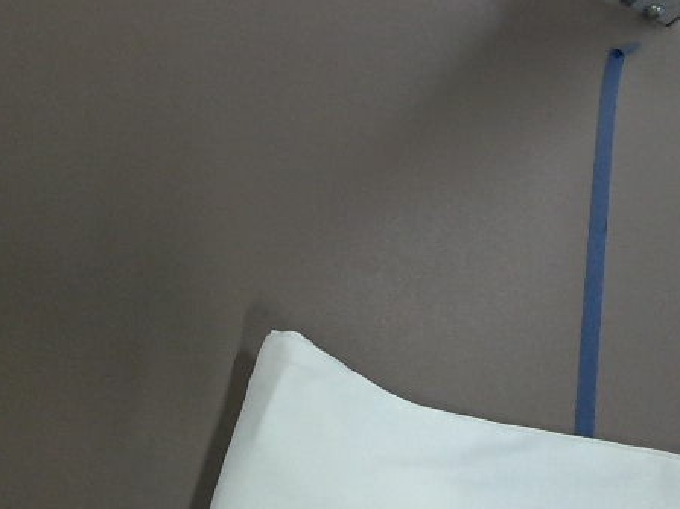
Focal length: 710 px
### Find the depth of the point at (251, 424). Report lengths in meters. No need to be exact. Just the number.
0.25

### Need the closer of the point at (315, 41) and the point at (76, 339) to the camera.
point at (76, 339)

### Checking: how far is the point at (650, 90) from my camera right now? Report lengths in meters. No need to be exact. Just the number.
0.38

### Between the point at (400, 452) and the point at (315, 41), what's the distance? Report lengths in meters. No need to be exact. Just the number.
0.18

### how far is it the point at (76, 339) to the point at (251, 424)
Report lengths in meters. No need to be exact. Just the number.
0.07

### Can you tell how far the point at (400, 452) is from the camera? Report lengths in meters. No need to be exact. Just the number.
0.27

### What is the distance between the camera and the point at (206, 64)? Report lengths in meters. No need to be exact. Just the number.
0.29

